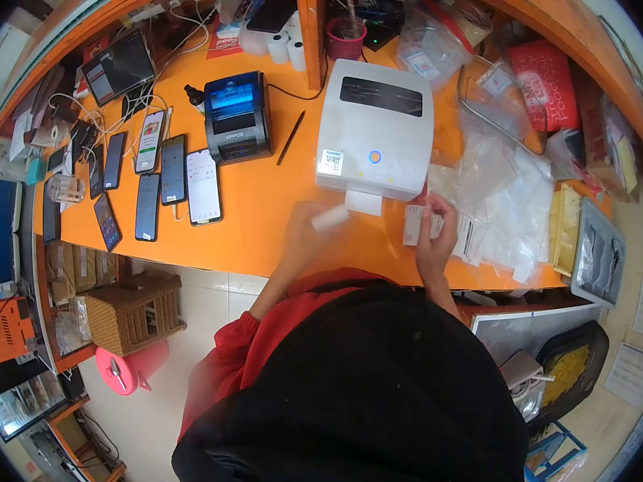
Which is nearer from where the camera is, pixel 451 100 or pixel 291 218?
pixel 291 218

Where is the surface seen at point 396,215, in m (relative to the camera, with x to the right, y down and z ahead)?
(0.157, -0.053, 0.501)

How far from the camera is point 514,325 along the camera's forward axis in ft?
1.532

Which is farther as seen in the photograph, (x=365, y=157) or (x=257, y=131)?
(x=257, y=131)

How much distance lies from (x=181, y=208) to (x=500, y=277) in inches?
29.92

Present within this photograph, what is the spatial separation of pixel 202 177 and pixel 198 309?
1.070 metres

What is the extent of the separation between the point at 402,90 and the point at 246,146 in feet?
1.006

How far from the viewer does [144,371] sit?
100.3 centimetres

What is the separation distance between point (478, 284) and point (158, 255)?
75.6 cm

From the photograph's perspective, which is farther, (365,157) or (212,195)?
(212,195)

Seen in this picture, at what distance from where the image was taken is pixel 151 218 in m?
0.491

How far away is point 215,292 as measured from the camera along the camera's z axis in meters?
1.309

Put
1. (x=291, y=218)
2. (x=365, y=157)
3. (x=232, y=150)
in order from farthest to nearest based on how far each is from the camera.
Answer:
1. (x=232, y=150)
2. (x=291, y=218)
3. (x=365, y=157)

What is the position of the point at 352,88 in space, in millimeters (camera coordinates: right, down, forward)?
(47, -230, 323)

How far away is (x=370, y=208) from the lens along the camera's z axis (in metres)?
0.405

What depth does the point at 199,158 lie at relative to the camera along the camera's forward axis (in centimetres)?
48.7

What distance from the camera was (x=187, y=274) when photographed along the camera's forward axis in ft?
4.195

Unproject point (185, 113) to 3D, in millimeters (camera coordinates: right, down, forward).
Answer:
(-338, -319, 493)

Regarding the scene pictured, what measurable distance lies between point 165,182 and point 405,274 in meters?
0.572

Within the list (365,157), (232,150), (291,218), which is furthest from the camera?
(232,150)

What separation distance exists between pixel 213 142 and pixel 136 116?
1.150 feet

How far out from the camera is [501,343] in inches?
18.26

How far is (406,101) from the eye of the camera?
0.320 m
